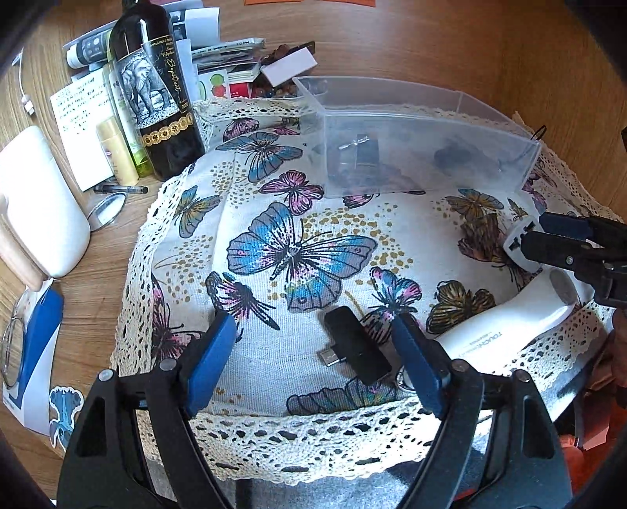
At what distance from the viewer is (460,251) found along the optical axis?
15.3 centimetres

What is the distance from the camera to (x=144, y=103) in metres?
0.155

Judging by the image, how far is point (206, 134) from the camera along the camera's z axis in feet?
0.871

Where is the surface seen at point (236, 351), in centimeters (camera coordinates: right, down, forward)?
(-3.9, 5.0, 11.1)

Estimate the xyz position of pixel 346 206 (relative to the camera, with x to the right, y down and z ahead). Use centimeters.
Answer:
(2.5, -3.5, 18.0)

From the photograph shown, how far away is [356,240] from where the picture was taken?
16.0cm

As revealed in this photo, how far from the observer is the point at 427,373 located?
69 mm

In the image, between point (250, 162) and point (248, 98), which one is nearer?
point (250, 162)

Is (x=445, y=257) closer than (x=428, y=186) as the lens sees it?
Yes

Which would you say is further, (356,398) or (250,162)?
(250,162)

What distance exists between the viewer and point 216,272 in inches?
5.51

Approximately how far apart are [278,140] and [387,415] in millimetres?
269

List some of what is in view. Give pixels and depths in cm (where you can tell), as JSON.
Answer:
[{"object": "pen", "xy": [119, 189], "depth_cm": 22.9}, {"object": "wine bottle", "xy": [153, 86], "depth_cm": 14.8}, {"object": "black USB adapter", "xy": [356, 345], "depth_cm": 11.0}, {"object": "clear plastic bin", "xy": [415, 129]}, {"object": "white mug", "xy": [35, 211]}]

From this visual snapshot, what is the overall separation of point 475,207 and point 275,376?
0.692 feet

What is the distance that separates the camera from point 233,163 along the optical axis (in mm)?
221

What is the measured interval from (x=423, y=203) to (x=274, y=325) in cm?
15.1

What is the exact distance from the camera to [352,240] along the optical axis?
0.524ft

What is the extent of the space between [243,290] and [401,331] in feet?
0.289
